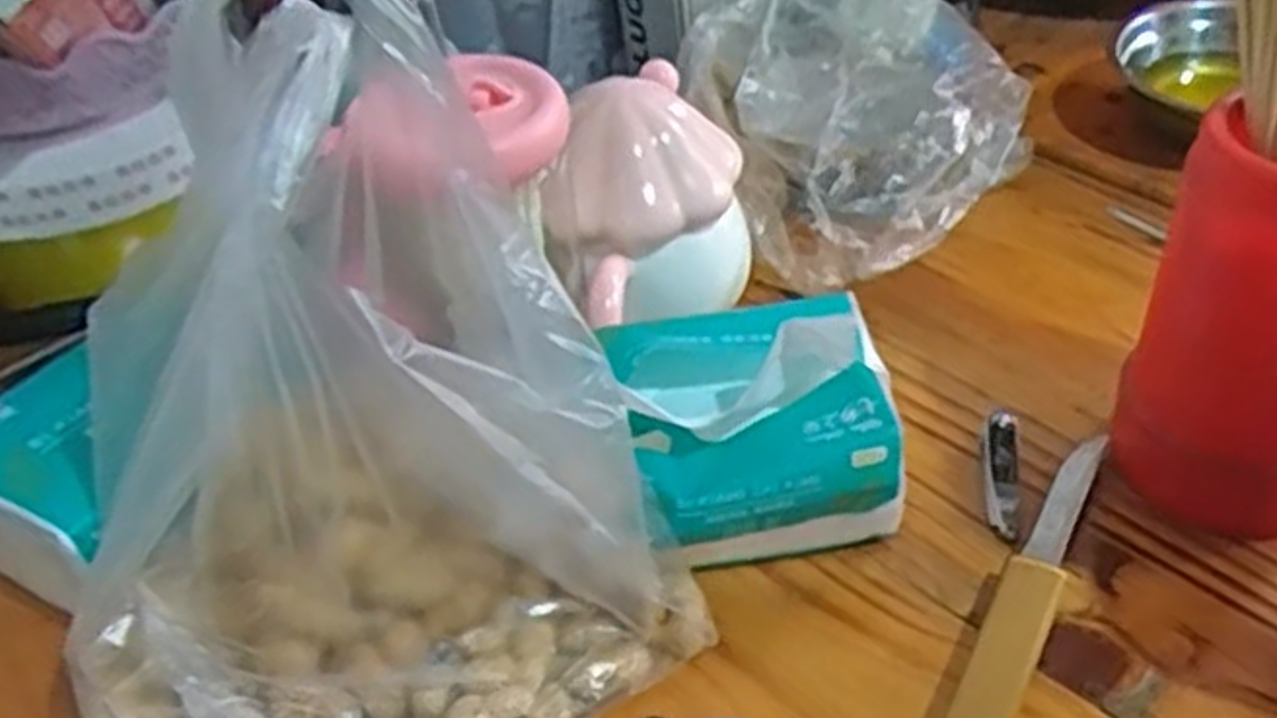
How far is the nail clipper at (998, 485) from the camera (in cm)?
49.8
